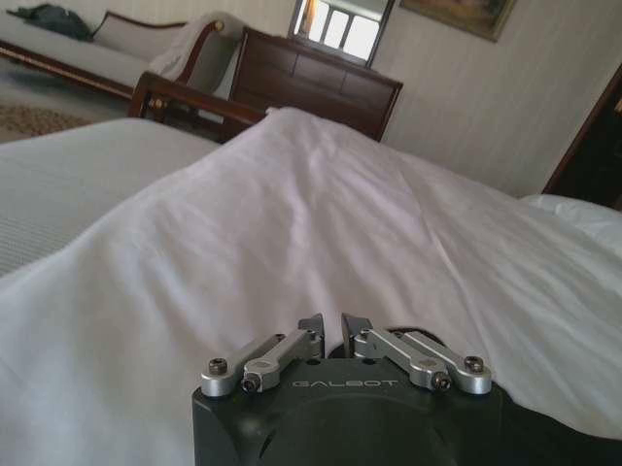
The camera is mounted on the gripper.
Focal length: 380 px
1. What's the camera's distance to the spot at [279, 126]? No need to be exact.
103 cm
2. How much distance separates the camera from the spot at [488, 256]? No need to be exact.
60 cm
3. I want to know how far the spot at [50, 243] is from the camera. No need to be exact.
56 cm
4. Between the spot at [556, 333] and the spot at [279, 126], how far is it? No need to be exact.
81 cm
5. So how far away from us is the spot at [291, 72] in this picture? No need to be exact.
266 cm
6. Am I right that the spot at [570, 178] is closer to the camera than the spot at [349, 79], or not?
No
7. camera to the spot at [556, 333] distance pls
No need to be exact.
44 cm
